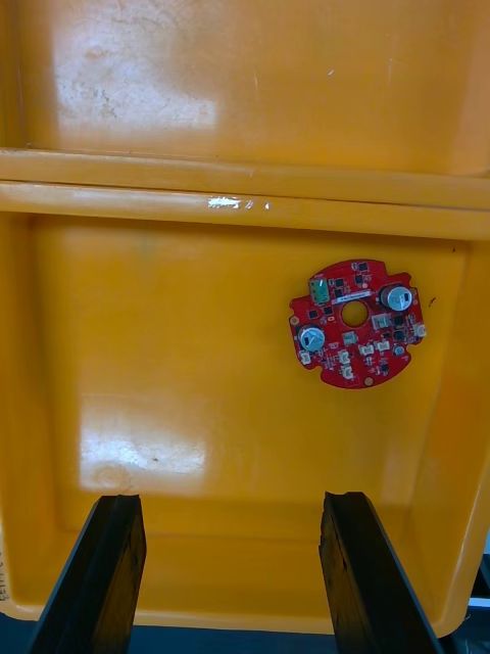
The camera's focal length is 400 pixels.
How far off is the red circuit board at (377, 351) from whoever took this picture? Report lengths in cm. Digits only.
28.2
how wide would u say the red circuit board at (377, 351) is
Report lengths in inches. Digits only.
3.6
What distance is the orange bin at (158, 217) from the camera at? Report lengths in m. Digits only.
0.208
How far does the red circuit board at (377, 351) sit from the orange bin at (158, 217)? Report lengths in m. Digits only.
0.175
